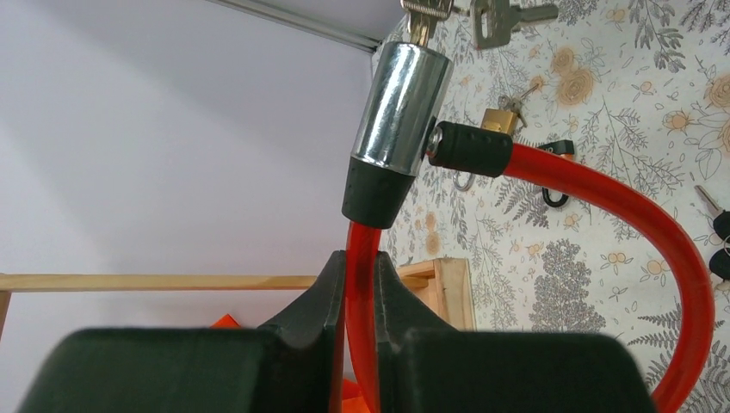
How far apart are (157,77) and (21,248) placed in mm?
365

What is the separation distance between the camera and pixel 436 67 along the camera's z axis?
0.116 meters

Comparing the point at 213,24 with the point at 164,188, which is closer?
the point at 164,188

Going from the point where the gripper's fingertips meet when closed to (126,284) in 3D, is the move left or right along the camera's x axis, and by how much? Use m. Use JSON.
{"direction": "left", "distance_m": 0.280}

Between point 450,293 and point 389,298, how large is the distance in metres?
0.448

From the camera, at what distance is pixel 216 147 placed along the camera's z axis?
2.348 feet

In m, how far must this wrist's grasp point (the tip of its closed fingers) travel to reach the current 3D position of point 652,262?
0.324

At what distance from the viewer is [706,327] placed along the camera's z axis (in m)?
0.154

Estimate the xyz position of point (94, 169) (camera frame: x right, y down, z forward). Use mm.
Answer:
(-458, -70, 615)

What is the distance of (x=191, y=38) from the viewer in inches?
29.60

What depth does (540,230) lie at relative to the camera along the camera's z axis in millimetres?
445

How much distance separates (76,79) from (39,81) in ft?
0.164

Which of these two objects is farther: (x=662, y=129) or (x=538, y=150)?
(x=662, y=129)

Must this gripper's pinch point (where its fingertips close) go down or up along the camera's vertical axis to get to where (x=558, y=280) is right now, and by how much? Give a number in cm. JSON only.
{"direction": "down", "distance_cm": 6.1}

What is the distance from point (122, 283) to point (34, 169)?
1.054ft

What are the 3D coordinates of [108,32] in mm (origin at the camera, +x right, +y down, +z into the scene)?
(-483, -333, 682)

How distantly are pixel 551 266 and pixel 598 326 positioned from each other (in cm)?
7.9

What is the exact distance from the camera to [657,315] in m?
0.328

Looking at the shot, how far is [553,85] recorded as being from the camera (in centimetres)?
44.6

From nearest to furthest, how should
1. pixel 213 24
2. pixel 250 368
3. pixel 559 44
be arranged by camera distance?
1. pixel 250 368
2. pixel 559 44
3. pixel 213 24

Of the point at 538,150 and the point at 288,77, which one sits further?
the point at 288,77

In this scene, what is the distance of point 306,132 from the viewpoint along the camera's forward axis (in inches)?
32.01

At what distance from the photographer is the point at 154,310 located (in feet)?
1.962

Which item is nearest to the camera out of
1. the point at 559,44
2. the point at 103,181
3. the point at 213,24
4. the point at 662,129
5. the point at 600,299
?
the point at 662,129

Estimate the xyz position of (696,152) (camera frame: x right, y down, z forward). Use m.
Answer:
(0.283, -0.049, 0.314)

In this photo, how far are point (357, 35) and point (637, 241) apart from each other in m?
0.796

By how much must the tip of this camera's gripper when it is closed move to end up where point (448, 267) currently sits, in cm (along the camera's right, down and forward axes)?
(11.8, 6.2, 38.0)
